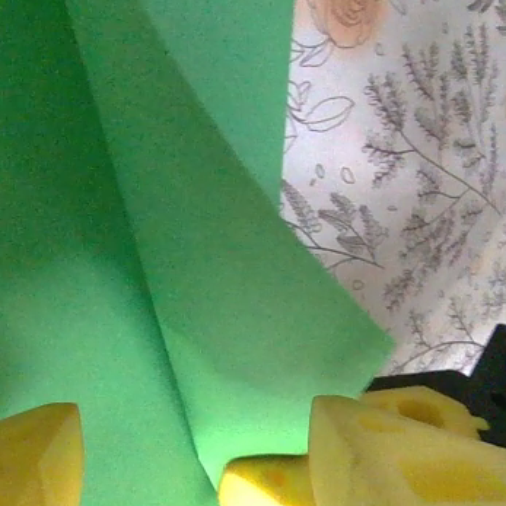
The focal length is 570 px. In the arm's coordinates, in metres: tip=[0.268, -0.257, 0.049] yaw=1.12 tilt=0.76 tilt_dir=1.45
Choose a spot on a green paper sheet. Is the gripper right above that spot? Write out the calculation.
Green paper sheet: at (53, 174)
Where the gripper would land: (91, 362)
Error right in the image ≈ -0.006 m
Error up in the image ≈ 0.040 m
Image right, in the arm's axes = (cos(yaw), sin(yaw)) = (cos(1.12), sin(1.12)) = (0.436, 0.900)
Image up, in the arm's axes = (-sin(yaw), cos(yaw)) = (-0.900, 0.436)
Move = error right × image right + error up × image up = -0.006 × (0.436, 0.900) + 0.040 × (-0.900, 0.436) = (-0.039, 0.012) m
New position = tip + move = (0.268, -0.257) + (-0.039, 0.012) = (0.229, -0.245) m
Length of the move = √((-0.039)² + 0.012²) = 0.041 m
Lined up (within 0.02 m)? 0.041 ≥ 0.02, so no
